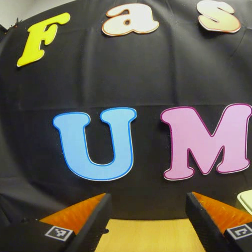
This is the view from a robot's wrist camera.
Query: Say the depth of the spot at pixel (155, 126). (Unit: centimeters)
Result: 50.8
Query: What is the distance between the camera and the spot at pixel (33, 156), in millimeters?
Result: 597
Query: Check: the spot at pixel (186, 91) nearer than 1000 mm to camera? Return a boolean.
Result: true
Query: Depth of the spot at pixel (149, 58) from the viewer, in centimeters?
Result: 49.8
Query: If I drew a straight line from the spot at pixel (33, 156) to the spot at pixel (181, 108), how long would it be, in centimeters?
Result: 62.5
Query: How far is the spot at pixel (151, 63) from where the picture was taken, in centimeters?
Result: 49.7
